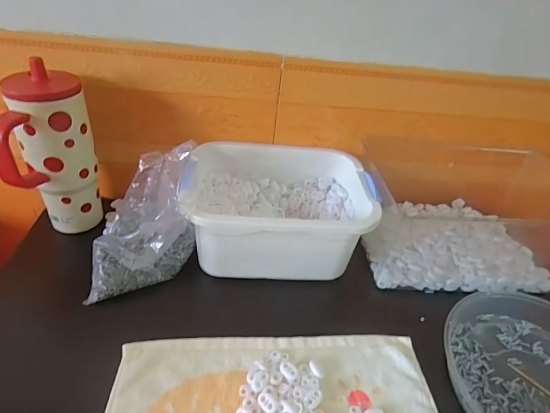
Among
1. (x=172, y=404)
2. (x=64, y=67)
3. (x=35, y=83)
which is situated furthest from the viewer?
(x=64, y=67)

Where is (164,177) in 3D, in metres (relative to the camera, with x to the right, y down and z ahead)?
(-0.141, -0.037, 0.468)

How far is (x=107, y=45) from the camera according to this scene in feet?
1.616

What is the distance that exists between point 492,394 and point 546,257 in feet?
0.917

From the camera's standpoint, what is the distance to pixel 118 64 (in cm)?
50.7

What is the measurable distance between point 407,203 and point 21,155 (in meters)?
0.581

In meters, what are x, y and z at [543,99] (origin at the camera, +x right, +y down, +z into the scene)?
(0.433, -0.173, 0.590)

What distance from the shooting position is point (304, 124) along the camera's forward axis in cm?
56.4

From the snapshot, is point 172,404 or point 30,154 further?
point 30,154

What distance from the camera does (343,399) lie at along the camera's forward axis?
0.387 m

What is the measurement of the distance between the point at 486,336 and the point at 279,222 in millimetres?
308

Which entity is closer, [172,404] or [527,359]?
[172,404]

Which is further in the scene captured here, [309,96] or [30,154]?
[309,96]

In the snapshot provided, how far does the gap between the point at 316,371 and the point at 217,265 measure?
0.180 meters

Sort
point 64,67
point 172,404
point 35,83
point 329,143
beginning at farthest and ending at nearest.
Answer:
1. point 329,143
2. point 64,67
3. point 35,83
4. point 172,404

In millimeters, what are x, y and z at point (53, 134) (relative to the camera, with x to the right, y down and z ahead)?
(-272, -88, 447)

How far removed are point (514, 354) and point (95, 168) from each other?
23.89 inches

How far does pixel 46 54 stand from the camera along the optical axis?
48.0 cm

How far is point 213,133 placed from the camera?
56.8cm

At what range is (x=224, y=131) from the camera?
0.564 metres

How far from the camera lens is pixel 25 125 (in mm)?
435

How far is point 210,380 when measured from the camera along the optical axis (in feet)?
1.272

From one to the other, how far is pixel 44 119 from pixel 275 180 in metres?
0.323
